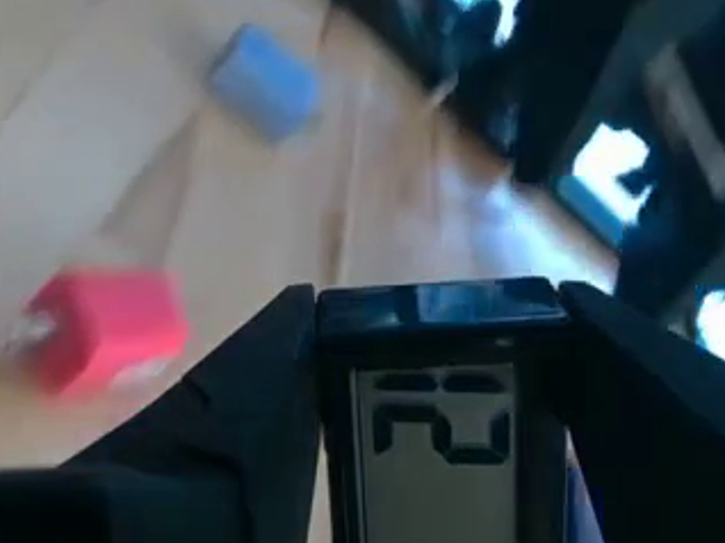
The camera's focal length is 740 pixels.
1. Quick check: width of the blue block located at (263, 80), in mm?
60 mm or so.
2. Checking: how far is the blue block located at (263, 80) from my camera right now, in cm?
Estimated at 40.5 cm.
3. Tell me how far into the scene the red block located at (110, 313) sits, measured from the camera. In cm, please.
Roughly 23.4 cm.
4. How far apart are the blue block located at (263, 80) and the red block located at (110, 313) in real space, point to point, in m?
I get 0.198 m.
